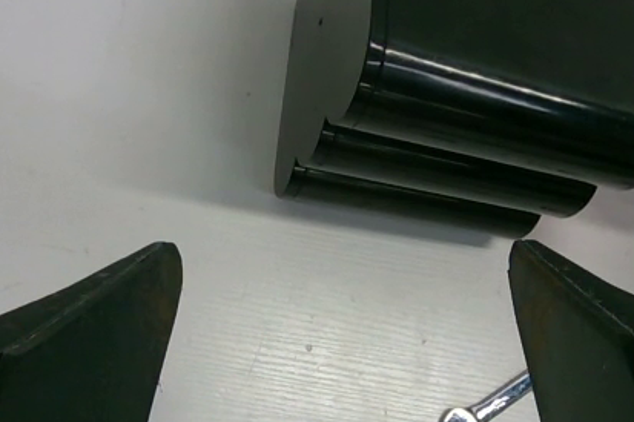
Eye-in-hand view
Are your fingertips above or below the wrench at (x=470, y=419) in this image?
above
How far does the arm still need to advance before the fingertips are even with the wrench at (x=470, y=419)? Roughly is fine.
5 centimetres
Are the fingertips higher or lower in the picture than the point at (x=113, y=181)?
lower
